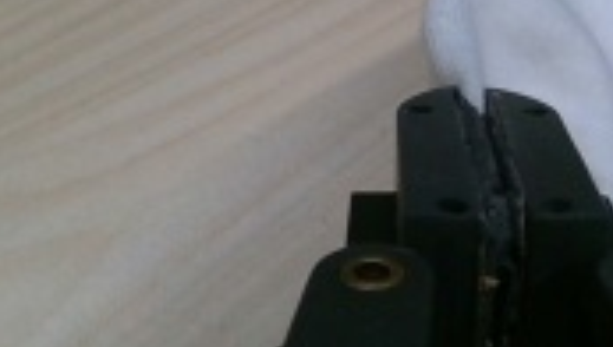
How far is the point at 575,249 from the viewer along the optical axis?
0.073 metres

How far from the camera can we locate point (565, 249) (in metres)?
0.073

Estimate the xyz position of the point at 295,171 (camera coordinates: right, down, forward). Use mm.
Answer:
(-2, -1, 183)

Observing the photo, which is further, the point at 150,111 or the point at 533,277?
the point at 150,111

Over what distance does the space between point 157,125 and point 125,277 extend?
3.8 centimetres

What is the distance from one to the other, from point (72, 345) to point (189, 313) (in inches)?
0.91

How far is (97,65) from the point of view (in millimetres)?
196

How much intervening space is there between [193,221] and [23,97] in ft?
0.174

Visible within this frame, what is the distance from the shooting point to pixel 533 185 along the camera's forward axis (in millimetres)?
78

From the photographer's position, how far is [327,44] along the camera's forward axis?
0.202 metres

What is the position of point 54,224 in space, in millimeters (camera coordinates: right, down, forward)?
(-53, 11, 175)

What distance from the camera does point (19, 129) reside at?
0.611 ft

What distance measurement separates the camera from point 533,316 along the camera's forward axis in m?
0.076

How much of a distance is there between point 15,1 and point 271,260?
0.321 feet

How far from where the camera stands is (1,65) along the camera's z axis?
195mm

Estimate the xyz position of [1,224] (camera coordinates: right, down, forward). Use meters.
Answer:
(-0.064, 0.011, 0.175)

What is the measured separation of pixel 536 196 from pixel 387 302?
2.1 centimetres

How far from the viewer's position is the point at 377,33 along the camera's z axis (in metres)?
0.204
